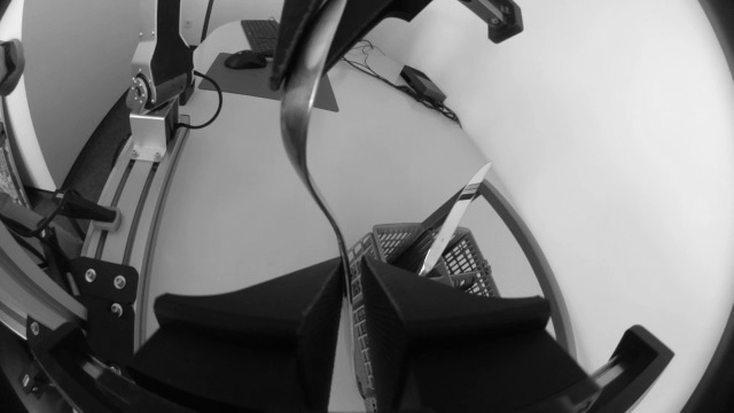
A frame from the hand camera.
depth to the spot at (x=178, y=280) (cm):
24
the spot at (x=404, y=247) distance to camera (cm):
30
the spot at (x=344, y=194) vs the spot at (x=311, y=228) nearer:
spot at (x=311, y=228)
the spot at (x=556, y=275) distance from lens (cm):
57
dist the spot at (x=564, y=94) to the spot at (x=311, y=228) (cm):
82
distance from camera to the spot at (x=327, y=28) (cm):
5
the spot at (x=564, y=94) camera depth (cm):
57
